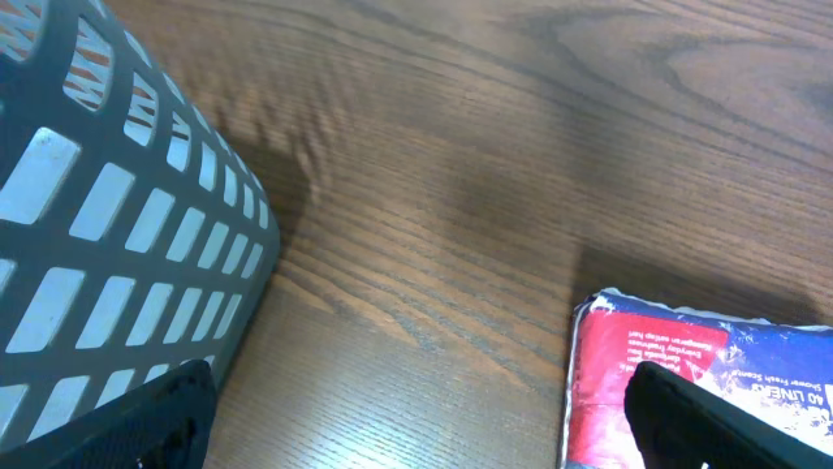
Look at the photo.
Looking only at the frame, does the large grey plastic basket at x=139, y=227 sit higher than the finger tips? Yep.
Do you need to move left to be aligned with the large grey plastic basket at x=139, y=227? Yep.
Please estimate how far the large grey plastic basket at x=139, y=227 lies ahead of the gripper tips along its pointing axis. Approx. 6.5 cm.
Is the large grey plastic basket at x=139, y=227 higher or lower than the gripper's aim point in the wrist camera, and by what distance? I'd say 0.9 cm up.
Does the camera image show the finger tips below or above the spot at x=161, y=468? The finger tips appear above the spot at x=161, y=468 in the camera image.
